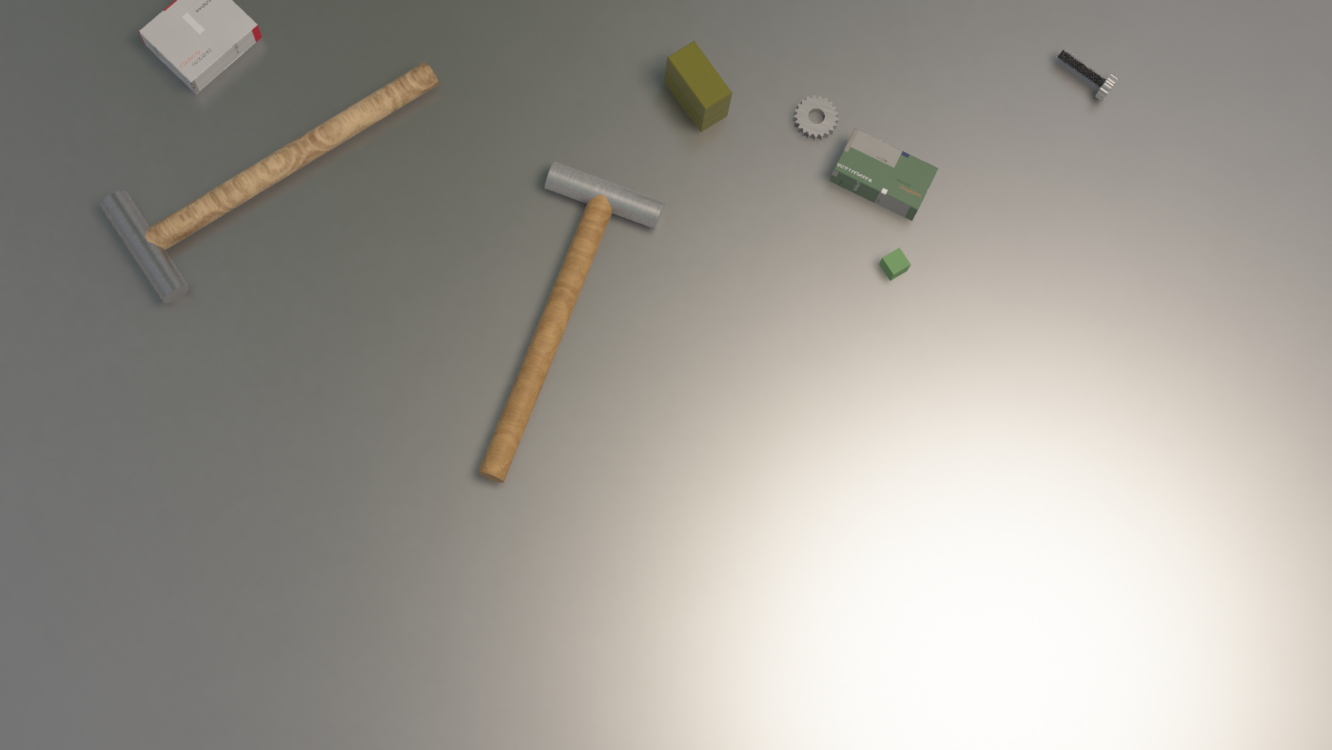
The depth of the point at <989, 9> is 1.87 meters.
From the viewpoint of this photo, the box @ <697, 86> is 1.77 meters away.
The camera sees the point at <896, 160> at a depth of 1.79 meters.
